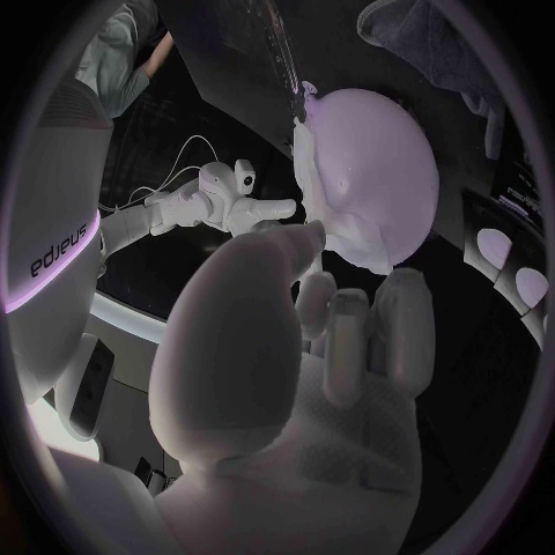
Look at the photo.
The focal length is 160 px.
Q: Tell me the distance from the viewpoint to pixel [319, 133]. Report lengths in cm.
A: Roughly 10.8 centimetres
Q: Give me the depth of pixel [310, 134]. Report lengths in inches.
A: Roughly 4.5 inches
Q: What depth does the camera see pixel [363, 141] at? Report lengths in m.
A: Roughly 0.092 metres
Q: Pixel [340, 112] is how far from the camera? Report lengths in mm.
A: Roughly 92 millimetres
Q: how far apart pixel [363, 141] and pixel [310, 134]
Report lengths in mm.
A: Roughly 47 millimetres
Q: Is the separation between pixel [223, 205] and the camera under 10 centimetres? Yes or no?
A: No
